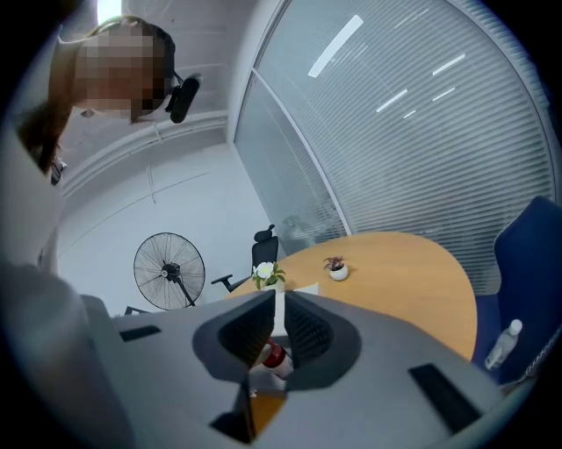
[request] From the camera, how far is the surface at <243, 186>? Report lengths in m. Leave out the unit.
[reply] 1.837
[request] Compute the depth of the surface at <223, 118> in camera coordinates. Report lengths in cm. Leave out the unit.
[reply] 158.3
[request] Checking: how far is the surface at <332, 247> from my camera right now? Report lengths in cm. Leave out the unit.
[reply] 75.7
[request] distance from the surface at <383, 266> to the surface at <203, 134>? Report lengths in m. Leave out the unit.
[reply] 2.813
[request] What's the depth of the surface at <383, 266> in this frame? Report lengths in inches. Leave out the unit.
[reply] 14.6
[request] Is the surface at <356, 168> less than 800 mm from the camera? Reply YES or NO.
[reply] YES
